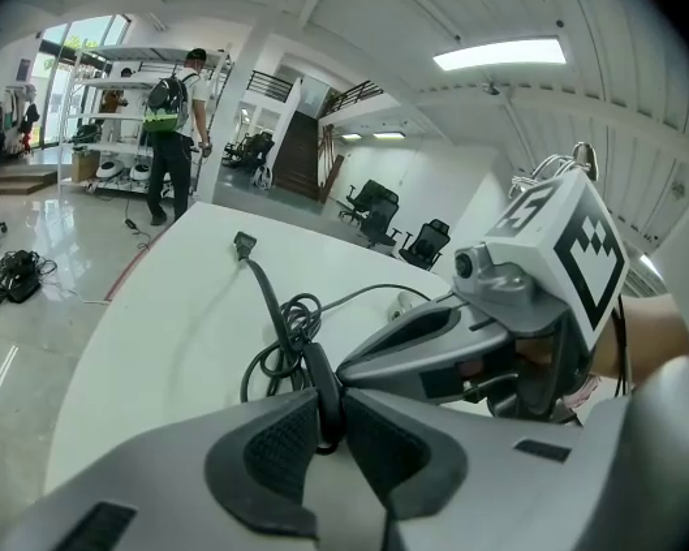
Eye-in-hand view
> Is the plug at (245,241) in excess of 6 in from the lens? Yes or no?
yes
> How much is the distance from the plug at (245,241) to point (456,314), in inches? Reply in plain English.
The distance from the plug at (245,241) to point (456,314) is 9.4 in.
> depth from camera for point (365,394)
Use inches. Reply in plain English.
The camera sees point (365,394) at a depth of 3.9 in.
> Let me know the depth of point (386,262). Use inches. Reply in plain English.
In camera coordinates, point (386,262) has a depth of 20.2 in.
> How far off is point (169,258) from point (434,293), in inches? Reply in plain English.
In the real scene, point (434,293) and point (169,258) are separated by 21.0 in, point to point.
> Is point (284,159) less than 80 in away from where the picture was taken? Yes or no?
no
